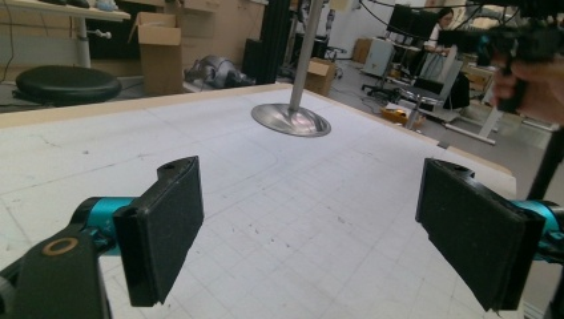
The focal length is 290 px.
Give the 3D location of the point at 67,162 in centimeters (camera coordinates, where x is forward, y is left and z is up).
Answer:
(29.1, 21.8, -0.3)

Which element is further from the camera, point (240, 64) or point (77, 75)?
point (240, 64)

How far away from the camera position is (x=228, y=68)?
253.8 centimetres

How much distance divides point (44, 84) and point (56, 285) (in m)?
1.214

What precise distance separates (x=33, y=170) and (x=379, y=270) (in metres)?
0.330

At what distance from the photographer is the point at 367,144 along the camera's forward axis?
1.656 feet

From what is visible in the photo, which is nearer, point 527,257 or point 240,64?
point 527,257

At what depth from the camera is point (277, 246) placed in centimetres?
24.8

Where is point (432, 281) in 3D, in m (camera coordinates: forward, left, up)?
(0.248, -0.131, -0.105)

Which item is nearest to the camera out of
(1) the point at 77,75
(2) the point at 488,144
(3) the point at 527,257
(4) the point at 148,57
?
(3) the point at 527,257

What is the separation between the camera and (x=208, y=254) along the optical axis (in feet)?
0.741

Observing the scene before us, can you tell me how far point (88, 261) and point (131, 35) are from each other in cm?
267.4

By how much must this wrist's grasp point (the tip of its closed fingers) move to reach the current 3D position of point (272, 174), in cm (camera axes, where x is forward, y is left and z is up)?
(23.6, 2.2, -1.1)

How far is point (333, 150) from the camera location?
44.9 centimetres

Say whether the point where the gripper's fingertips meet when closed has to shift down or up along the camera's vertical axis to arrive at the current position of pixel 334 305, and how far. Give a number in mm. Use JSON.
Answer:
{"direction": "down", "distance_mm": 98}

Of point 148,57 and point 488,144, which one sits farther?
point 488,144

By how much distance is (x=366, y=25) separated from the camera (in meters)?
4.196

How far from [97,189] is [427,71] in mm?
3769

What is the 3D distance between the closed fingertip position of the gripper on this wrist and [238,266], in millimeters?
138

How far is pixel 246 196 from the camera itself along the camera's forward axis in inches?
11.90

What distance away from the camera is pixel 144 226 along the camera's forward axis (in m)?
0.063

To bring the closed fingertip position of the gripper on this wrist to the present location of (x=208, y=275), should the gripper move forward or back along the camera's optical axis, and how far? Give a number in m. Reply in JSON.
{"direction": "forward", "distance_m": 0.096}

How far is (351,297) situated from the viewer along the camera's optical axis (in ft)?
0.715

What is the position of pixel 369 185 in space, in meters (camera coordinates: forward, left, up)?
(0.375, -0.113, -0.034)

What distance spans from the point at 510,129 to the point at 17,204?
4.601 metres

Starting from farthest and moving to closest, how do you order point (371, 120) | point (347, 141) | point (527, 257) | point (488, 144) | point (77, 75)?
1. point (488, 144)
2. point (77, 75)
3. point (371, 120)
4. point (347, 141)
5. point (527, 257)

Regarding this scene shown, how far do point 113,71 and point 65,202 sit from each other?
2.512 metres
